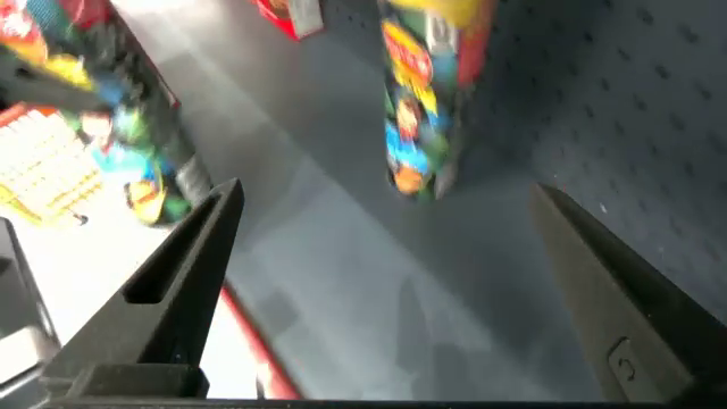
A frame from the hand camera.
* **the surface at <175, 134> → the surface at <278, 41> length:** 11.9 inches
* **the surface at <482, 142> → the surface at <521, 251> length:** 5.1 inches
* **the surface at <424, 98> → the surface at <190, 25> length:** 17.9 inches
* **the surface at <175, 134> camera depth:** 10.3 inches
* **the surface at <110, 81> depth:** 8.6 inches
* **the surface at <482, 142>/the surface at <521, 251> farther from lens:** the surface at <482, 142>
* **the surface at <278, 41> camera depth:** 20.0 inches
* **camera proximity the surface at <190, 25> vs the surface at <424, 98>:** the surface at <424, 98>
